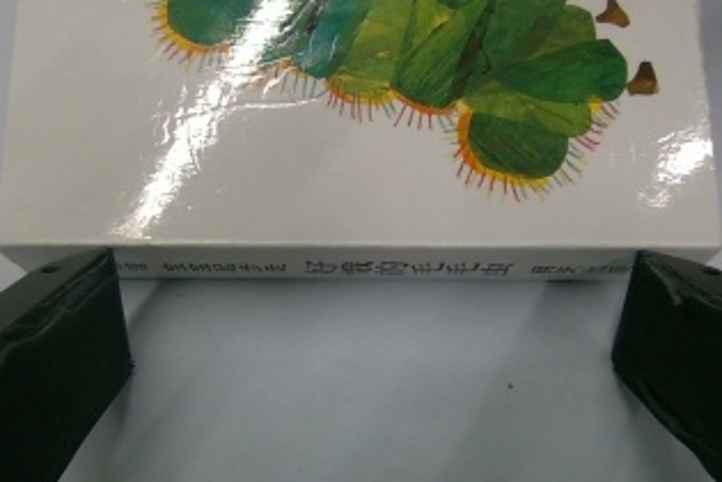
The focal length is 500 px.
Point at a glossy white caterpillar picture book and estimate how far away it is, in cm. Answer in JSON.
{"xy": [358, 138], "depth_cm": 9.0}
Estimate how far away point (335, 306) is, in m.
0.097
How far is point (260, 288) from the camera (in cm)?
9.9
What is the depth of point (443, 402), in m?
0.091
